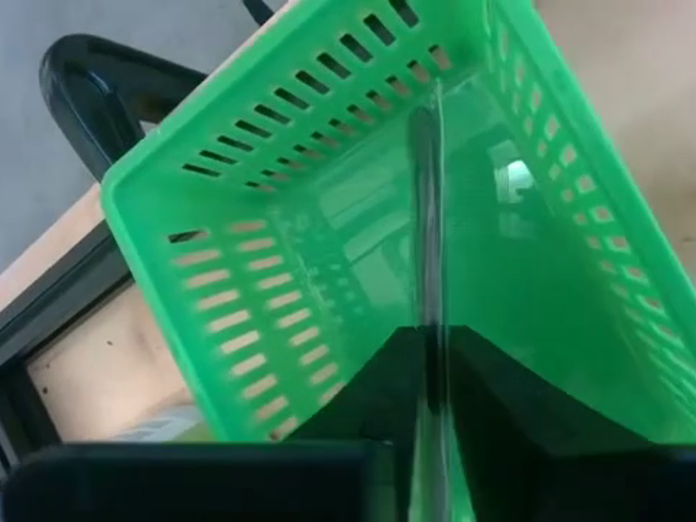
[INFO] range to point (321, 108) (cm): 12.8
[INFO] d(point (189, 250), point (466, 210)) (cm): 8.2
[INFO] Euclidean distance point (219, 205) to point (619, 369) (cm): 12.9
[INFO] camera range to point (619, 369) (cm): 12.5
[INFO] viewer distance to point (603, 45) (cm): 12.1
